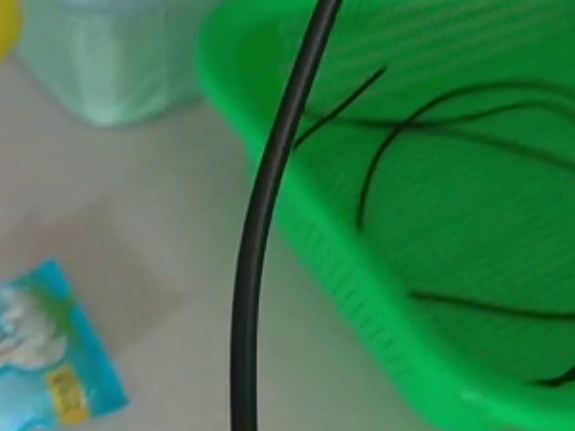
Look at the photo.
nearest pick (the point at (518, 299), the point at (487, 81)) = point at (518, 299)
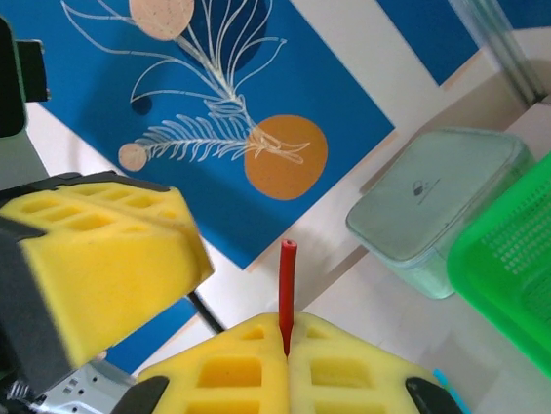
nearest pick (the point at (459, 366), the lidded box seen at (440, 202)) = point at (459, 366)
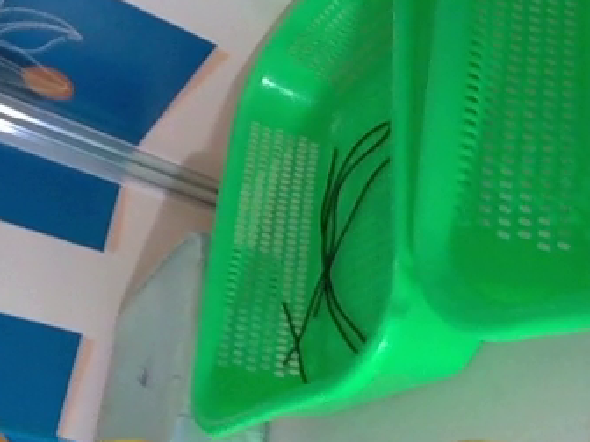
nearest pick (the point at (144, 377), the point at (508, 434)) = point at (508, 434)
